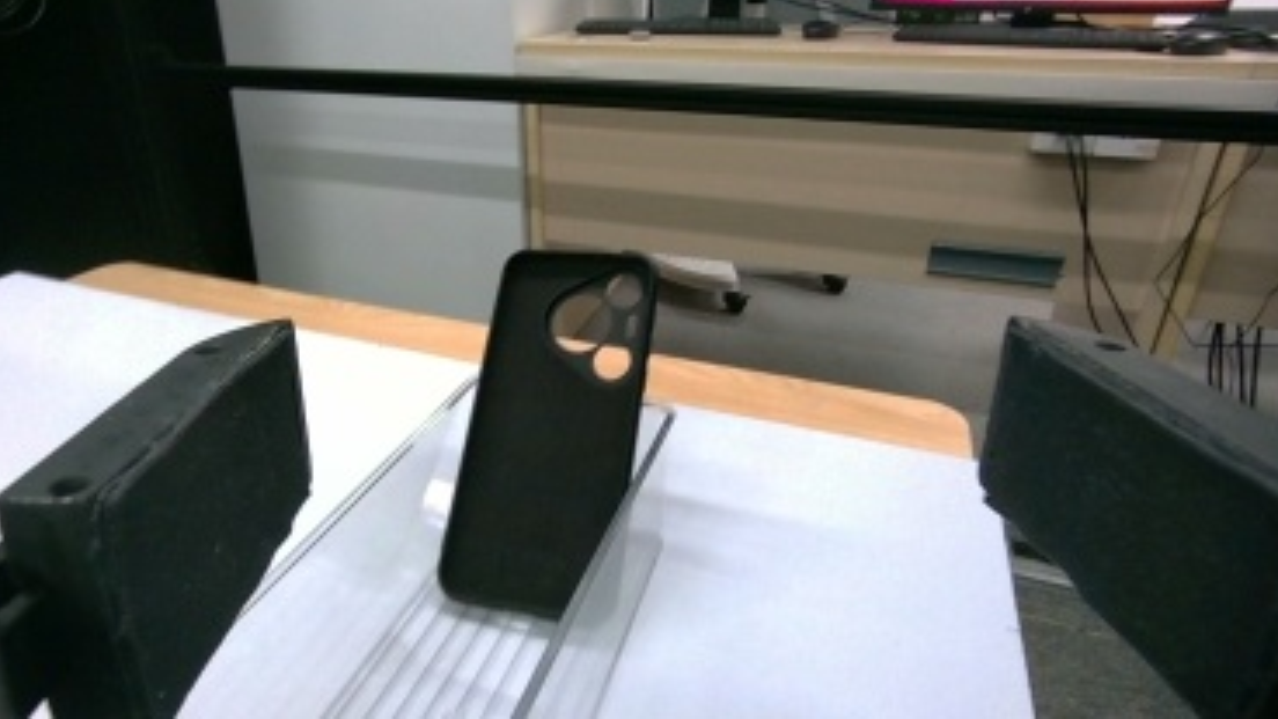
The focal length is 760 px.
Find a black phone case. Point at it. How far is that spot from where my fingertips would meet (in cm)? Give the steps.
Where the fingertips would meet: pixel (637, 359), depth ≈ 11.2 cm
Black phone case: pixel (557, 401), depth ≈ 34.5 cm
Forward = object depth − fingertip depth = 34.5 − 11.2 = 23.3 cm
Right of the fingertips ≈ -1.8 cm
Down from the fingertips ≈ 3.6 cm
Distance = √(forward² + right² + down²) = √(23.3² + (-1.8)² + 3.6²) = 23.6 cm
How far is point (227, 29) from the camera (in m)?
1.721
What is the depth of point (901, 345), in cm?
190.4
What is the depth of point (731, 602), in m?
0.323
